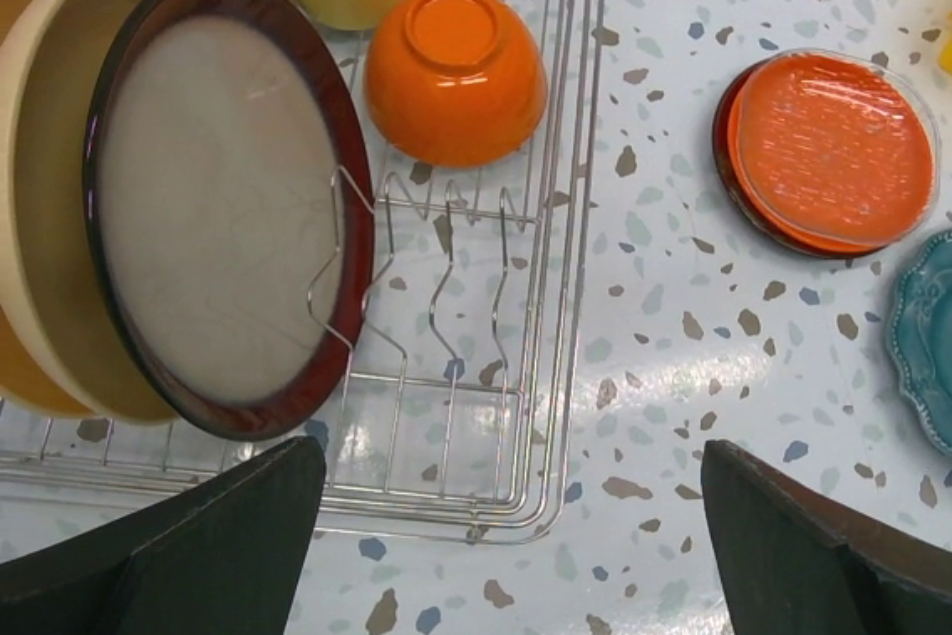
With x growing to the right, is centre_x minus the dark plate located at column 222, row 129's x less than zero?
No
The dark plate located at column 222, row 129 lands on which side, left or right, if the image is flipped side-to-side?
Right
